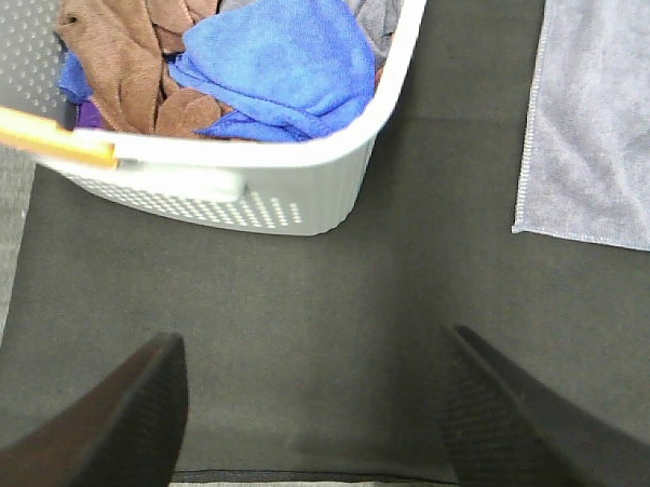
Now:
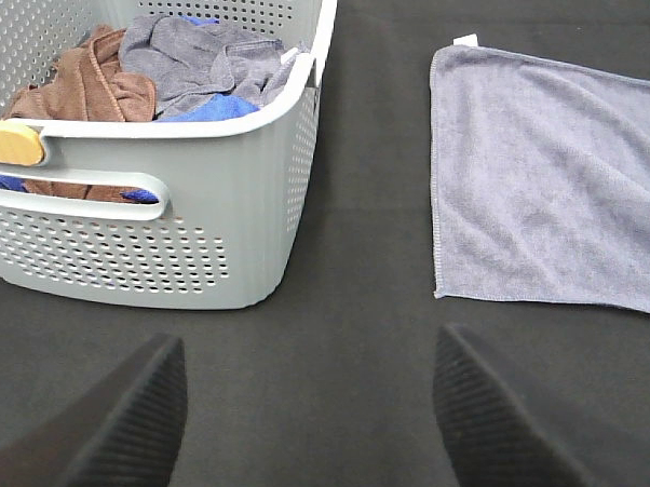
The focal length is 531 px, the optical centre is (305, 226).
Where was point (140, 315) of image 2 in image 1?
[217, 232]
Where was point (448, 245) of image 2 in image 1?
[537, 171]
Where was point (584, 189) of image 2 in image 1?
out of view
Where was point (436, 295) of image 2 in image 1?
[513, 230]
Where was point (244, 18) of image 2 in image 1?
out of view
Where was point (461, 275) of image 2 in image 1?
[545, 208]
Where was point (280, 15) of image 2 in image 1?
out of view
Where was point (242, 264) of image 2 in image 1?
[316, 216]
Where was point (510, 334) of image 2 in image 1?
[583, 277]
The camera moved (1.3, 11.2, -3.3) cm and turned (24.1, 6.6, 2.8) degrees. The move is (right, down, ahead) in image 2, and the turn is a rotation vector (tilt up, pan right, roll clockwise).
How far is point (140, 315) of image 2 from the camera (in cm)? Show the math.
Match in image 1: (217, 232)
Lens distortion: small
With the camera's turn undone = (217, 232) rotated by (-24.1, -6.6, -2.8) degrees = (145, 481)
Disparity in y = 481 - 315 = 166 px
Pixels from centre = 481 - 226 = 255 px
Depth = (focal length * move down - pixels from centre * move ahead) / disparity = (531 * 11.2 - 255 * (-3.3)) / 166 = (5947.2 - (-841.5)) / 166 = 6788.7 / 166 = 40.9 cm
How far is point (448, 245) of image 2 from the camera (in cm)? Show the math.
Match in image 1: (537, 171)
Lens distortion: small
With the camera's turn undone = (537, 171) rotated by (-24.1, -6.6, -2.8) degrees = (477, 388)
Disparity in y = 388 - 245 = 143 px
Pixels from centre = 388 - 226 = 162 px
Depth = (focal length * move down - pixels from centre * move ahead) / disparity = (531 * 11.2 - 162 * (-3.3)) / 143 = (5947.2 - (-534.6)) / 143 = 6481.8 / 143 = 45.3 cm
